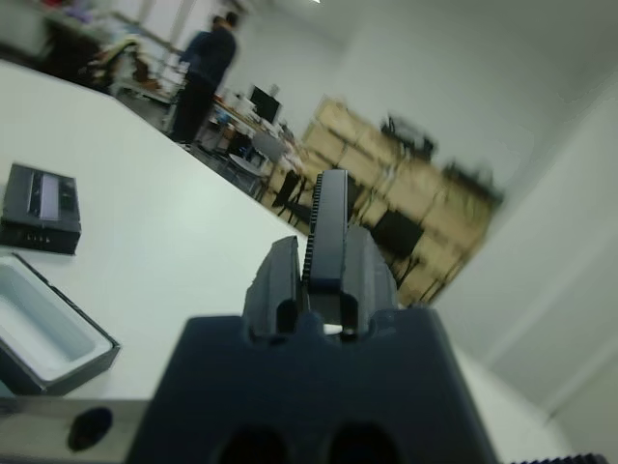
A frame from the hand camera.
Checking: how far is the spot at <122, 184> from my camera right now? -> 41.4 centimeters.
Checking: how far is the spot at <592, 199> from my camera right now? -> 216.4 centimeters.
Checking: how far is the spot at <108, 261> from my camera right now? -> 27.1 centimeters.
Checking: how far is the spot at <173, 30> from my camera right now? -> 416.0 centimeters.
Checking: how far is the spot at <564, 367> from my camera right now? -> 231.9 centimeters.
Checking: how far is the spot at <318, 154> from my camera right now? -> 335.2 centimeters.
